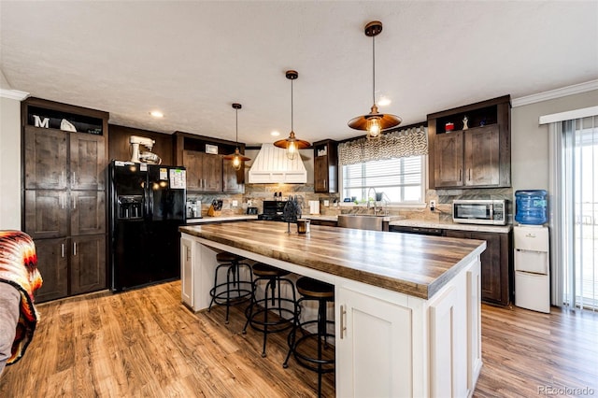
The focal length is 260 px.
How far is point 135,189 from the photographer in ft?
12.1

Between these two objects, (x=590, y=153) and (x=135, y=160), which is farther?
(x=135, y=160)

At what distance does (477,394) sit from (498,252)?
1.85 meters

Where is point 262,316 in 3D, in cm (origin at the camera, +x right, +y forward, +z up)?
(-39, 278, -124)

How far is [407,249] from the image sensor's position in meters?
1.62

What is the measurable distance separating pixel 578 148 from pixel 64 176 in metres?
6.01

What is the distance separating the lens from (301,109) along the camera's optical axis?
3494 mm

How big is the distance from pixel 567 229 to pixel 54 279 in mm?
6021

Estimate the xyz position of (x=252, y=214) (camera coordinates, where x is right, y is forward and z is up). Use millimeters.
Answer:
(-1017, 5754, -339)

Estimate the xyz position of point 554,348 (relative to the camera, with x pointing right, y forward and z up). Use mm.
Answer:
(2077, 2127, -1219)

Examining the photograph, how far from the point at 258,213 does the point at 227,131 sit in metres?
1.98

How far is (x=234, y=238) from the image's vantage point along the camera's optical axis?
2086mm

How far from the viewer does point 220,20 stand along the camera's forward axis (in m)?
1.77

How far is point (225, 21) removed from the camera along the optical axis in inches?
70.2

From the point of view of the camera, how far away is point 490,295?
3037mm

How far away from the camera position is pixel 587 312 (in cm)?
275

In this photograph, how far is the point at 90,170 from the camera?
3.50 metres

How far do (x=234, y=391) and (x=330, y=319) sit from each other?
876mm

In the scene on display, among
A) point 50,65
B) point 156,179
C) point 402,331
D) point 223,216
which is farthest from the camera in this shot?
point 223,216

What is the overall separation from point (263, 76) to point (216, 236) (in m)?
1.59

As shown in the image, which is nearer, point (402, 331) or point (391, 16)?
point (402, 331)

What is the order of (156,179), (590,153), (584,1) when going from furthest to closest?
(156,179)
(590,153)
(584,1)
